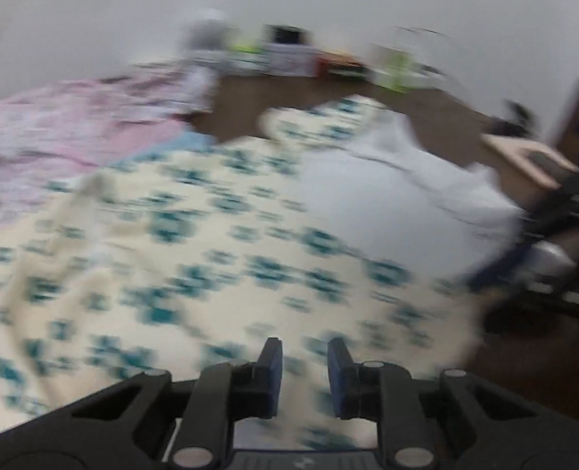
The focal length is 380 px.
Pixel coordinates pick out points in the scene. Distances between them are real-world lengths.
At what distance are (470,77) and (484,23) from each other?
0.579 feet

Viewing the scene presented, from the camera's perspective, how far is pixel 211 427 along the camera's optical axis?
70 millimetres

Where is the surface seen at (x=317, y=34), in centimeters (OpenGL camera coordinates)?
(5.6, 44.4, -74.3)

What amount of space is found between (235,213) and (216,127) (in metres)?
0.20

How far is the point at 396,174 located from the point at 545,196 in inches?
7.63

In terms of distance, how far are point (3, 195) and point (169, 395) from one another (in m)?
0.33

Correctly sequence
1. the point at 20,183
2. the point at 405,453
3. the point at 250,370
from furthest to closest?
the point at 20,183
the point at 250,370
the point at 405,453

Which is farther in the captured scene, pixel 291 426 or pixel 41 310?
pixel 41 310

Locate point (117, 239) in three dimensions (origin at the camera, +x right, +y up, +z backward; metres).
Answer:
(-0.134, -0.002, -0.270)

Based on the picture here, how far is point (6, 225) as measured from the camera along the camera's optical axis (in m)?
0.26

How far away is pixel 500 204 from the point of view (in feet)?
1.32

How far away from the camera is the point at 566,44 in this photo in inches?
37.60

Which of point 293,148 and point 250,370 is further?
point 293,148

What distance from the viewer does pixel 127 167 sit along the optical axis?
346mm

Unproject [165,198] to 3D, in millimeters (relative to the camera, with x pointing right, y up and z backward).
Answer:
(-112, 34, -325)

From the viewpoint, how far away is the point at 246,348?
0.720 ft

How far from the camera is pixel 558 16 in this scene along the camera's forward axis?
2.841ft

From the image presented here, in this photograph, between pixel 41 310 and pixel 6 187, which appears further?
pixel 6 187

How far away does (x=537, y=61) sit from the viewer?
976 millimetres

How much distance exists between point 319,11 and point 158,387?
32.33 inches

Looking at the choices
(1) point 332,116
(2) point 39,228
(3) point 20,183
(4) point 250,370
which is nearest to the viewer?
(4) point 250,370

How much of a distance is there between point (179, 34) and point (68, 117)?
1.351 ft

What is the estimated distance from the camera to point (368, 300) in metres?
0.26
